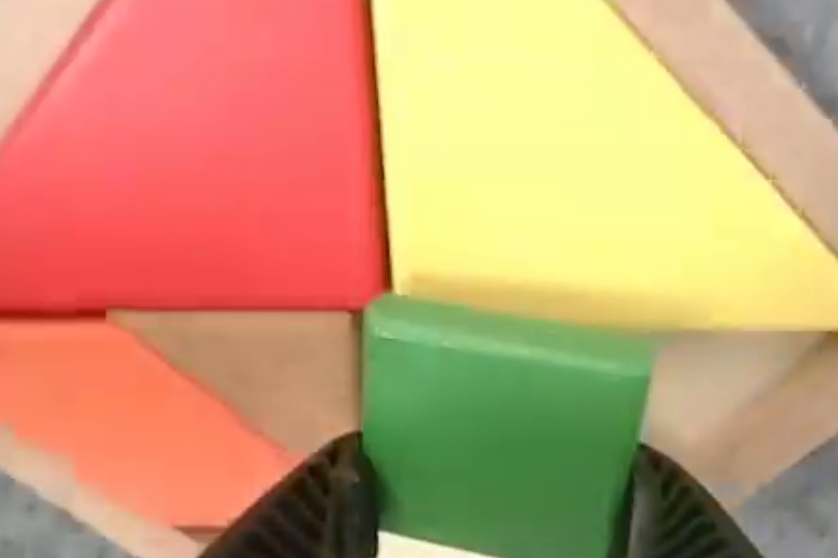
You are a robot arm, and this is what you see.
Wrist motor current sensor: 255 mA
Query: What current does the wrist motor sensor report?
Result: The wrist motor current sensor reports 255 mA.
Query: The green square at 496,434: how wide in inches? Tell me briefly.
Result: roughly 1.4 inches
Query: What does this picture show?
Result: Black gripper fingers hold a green block over a wooden tray containing flat red, yellow and orange pieces, on a grey surface.
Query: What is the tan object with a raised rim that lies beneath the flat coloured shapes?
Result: It is a wooden tray, like the base of a shape puzzle.
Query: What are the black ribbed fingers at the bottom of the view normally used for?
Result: They are used to grasp and hold objects.
